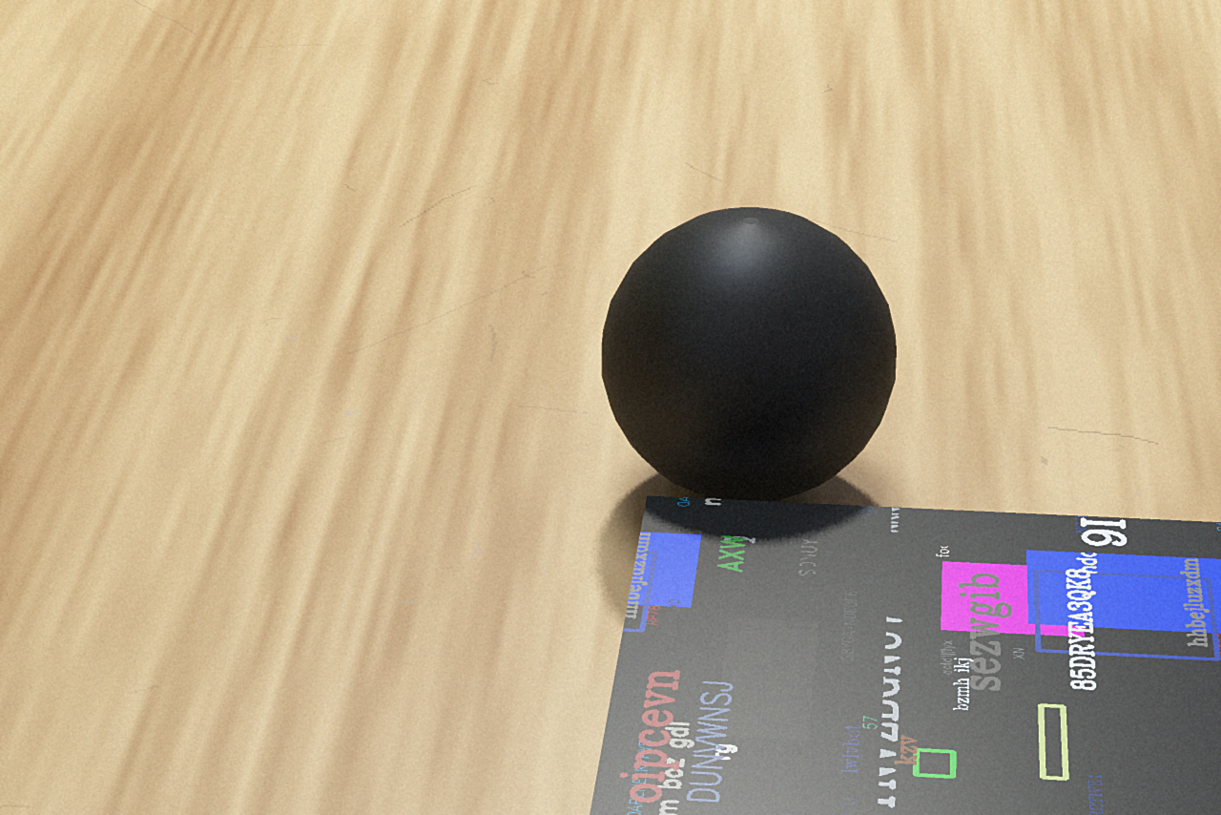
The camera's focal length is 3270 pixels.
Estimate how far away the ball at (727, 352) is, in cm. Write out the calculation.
Actual span ~ 4.2 cm
Edge pixels: (601, 346), (895, 360)
Span in pixels = sqrt((895 - 601)**2 + (360 - 346)**2) = 294 px
Distance from the camera = focal length * actual span / span in pixels = 3270 * 4.2 / 294 = 46.7 cm
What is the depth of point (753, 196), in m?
0.57
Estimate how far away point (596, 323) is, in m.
0.53
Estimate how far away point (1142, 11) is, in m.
0.65
